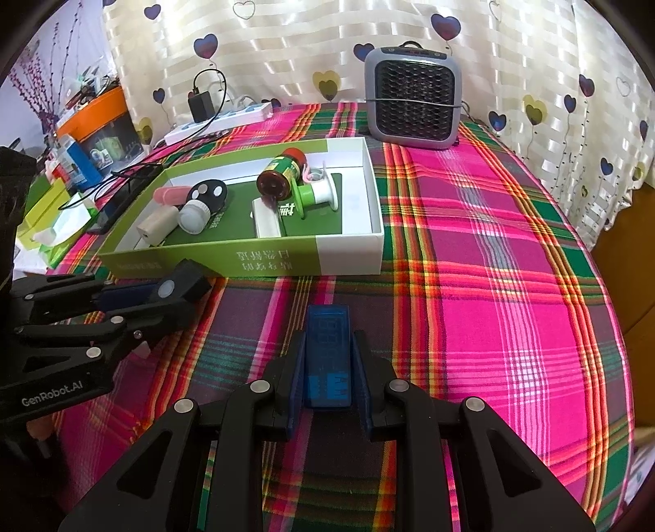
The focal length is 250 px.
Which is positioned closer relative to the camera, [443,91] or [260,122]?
[443,91]

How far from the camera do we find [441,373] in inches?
4.51

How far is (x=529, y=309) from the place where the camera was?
128mm

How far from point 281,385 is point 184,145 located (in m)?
0.516

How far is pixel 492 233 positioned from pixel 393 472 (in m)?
0.184

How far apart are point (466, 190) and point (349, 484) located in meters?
0.255

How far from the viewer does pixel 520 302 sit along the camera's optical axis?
0.433 feet

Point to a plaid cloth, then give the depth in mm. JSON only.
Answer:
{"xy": [491, 266], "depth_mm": 153}

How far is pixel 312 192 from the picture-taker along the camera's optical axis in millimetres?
182

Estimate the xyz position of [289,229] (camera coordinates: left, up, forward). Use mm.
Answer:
(28, 35, 191)

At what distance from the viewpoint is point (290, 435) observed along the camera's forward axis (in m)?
0.067

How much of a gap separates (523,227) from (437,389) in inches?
6.82

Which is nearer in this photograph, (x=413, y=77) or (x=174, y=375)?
(x=174, y=375)

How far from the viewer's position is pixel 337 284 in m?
0.156

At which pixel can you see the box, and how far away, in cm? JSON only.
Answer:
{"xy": [245, 257], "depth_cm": 14.8}

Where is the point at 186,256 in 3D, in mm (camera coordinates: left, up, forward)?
(92, 12, 150)

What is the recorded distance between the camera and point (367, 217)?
0.192 metres

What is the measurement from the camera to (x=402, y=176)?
0.230m

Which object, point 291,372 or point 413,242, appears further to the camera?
point 413,242
